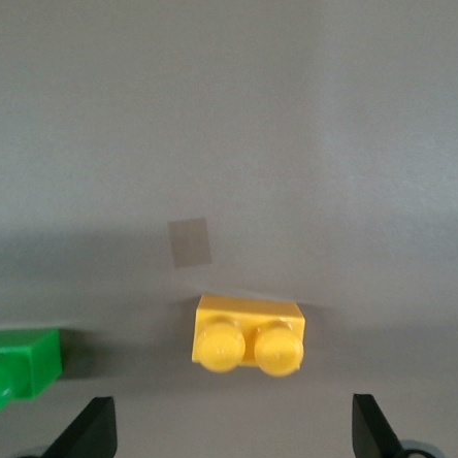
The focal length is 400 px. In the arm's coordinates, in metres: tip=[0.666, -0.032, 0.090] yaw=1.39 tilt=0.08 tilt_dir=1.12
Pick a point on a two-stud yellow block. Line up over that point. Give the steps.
Two-stud yellow block: pixel (238, 332)
Spot straight below the gripper: (235, 359)
Error right in the image ≈ 0.003 m
Error up in the image ≈ 0.012 m
Image right, in the arm's axes = (cos(yaw), sin(yaw)) = (cos(1.39), sin(1.39)) = (0.180, 0.984)
Image up, in the arm's axes = (-sin(yaw), cos(yaw)) = (-0.984, 0.180)
Move = error right × image right + error up × image up = 0.003 × (0.180, 0.984) + 0.012 × (-0.984, 0.180) = (-0.011, 0.005) m
New position = tip + move = (0.666, -0.032) + (-0.011, 0.005) = (0.655, -0.027) m
Distance to move = √((-0.011)² + 0.005²) = 0.012 m
Already lined up (within 0.02 m)? 0.012 < 0.02, so yes
